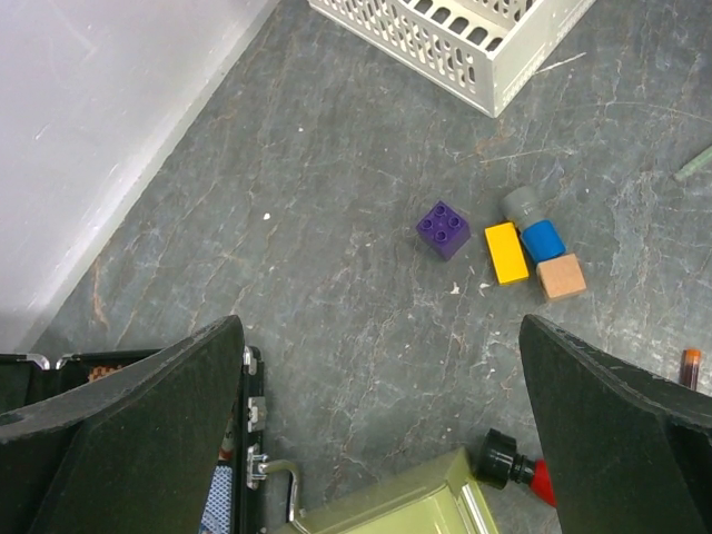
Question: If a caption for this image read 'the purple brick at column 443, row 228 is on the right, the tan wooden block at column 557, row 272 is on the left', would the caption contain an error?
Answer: yes

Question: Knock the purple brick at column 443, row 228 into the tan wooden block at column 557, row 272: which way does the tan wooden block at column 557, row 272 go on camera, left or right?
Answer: right

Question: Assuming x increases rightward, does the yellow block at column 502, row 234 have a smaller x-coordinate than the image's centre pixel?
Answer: no

